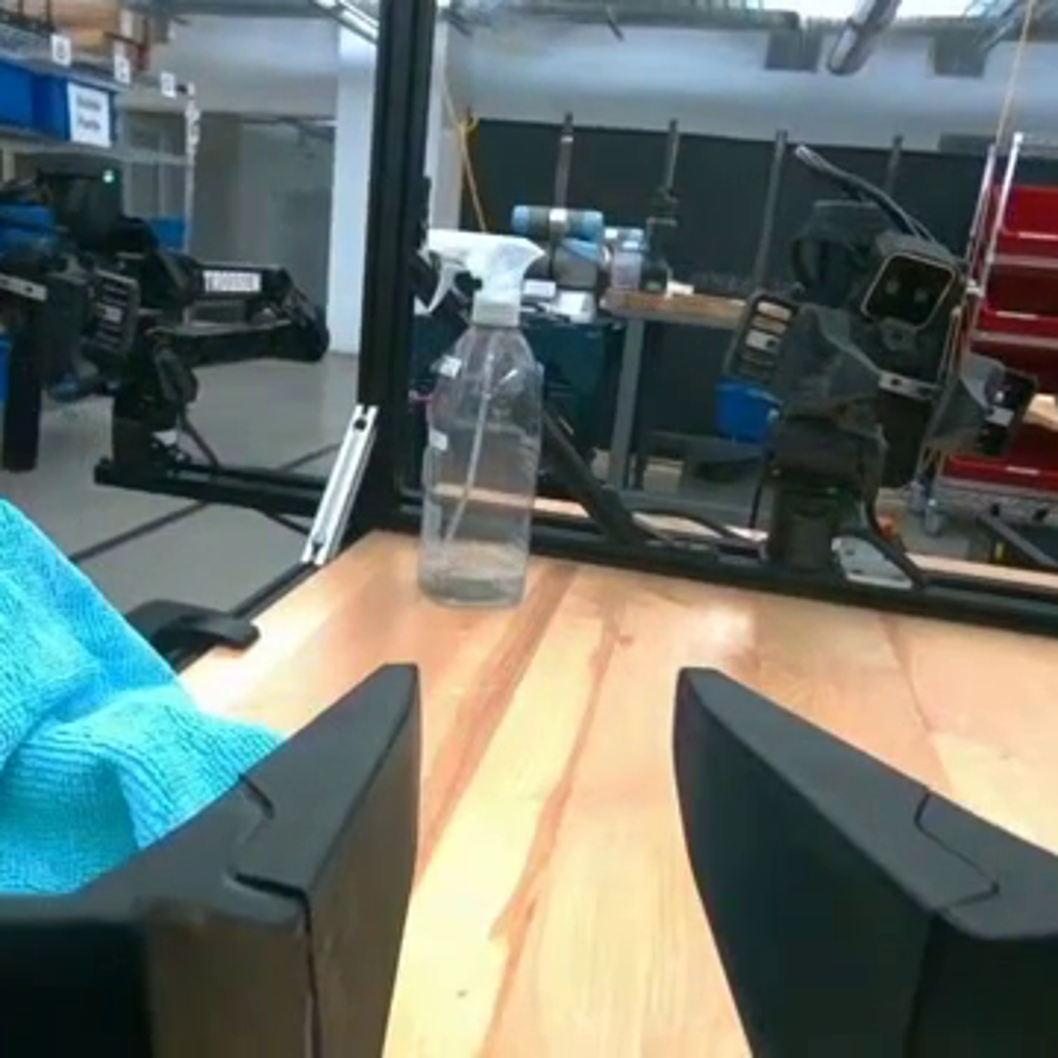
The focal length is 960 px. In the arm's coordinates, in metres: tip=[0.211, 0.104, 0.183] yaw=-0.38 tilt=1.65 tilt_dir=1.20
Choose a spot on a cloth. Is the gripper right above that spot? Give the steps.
Cloth: at (7, 750)
Where the gripper would land: below the image
Gap right in the image ≈ -0.100 m
Gap up in the image ≈ 0.069 m
Image right, in the arm's axes = (cos(yaw), sin(yaw)) = (cos(-0.38), sin(-0.38)) = (0.929, -0.371)
Image up, in the arm's axes = (-sin(yaw), cos(yaw)) = (0.371, 0.929)
Move = gap right * image right + gap up * image up = -0.100 * (0.929, -0.371) + 0.069 * (0.371, 0.929) = (-0.067, 0.101) m
Target = tip + move = (0.211, 0.104) + (-0.067, 0.101) = (0.144, 0.205) m
Distance to move = sqrt((-0.067)^2 + 0.101^2) = 0.121 m
Lined up (within 0.02 m)? 0.121 >= 0.02, so no
